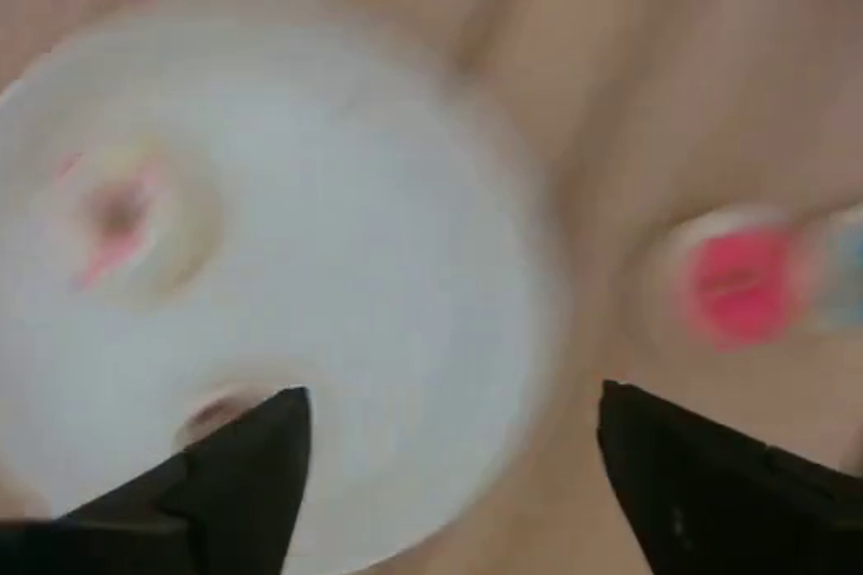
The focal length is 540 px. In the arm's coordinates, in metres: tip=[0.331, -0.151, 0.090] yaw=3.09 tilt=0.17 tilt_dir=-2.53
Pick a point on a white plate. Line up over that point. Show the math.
White plate: at (365, 249)
Going straight down, the gripper lands at: (397, 301)
Gap right in the image ≈ -0.011 m
Gap up in the image ≈ 0.018 m
Image right, in the arm's axes = (cos(yaw), sin(yaw)) = (cos(3.09), sin(3.09)) = (-0.999, 0.052)
Image up, in the arm's axes = (-sin(yaw), cos(yaw)) = (-0.052, -0.999)
Move = gap right × image right + gap up × image up = -0.011 × (-0.999, 0.052) + 0.018 × (-0.052, -0.999) = (0.010, -0.019) m
Goal = tip + move = (0.331, -0.151) + (0.010, -0.019) = (0.341, -0.170) m
Distance to move = √(0.010² + (-0.019)²) = 0.021 m
Lined up before moving (within 0.02 m)? 0.021 ≥ 0.02, so no
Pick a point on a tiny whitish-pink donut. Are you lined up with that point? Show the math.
Tiny whitish-pink donut: at (116, 206)
Going straight down, the gripper lands at: (397, 301)
Gap right in the image ≈ -0.090 m
Gap up in the image ≈ 0.035 m
Image right, in the arm's axes = (cos(yaw), sin(yaw)) = (cos(3.09), sin(3.09)) = (-0.999, 0.052)
Image up, in the arm's axes = (-sin(yaw), cos(yaw)) = (-0.052, -0.999)
Move = gap right × image right + gap up × image up = -0.090 × (-0.999, 0.052) + 0.035 × (-0.052, -0.999) = (0.088, -0.040) m
Goal = tip + move = (0.331, -0.151) + (0.088, -0.040) = (0.419, -0.191) m
Distance to move = √(0.088² + (-0.040)²) = 0.097 m
Lined up (within 0.02 m)? 0.097 ≥ 0.02, so no
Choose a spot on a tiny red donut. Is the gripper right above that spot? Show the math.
Tiny red donut: at (736, 282)
Going straight down, the gripper lands at: (397, 301)
Gap right in the image ≈ 0.124 m
Gap up in the image ≈ 0.004 m
Image right, in the arm's axes = (cos(yaw), sin(yaw)) = (cos(3.09), sin(3.09)) = (-0.999, 0.052)
Image up, in the arm's axes = (-sin(yaw), cos(yaw)) = (-0.052, -0.999)
Move = gap right × image right + gap up × image up = 0.124 × (-0.999, 0.052) + 0.004 × (-0.052, -0.999) = (-0.124, 0.002) m
Goal = tip + move = (0.331, -0.151) + (-0.124, 0.002) = (0.207, -0.149) m
Distance to move = √((-0.124)² + 0.002²) = 0.124 m
Lined up (within 0.02 m)? 0.124 ≥ 0.02, so no
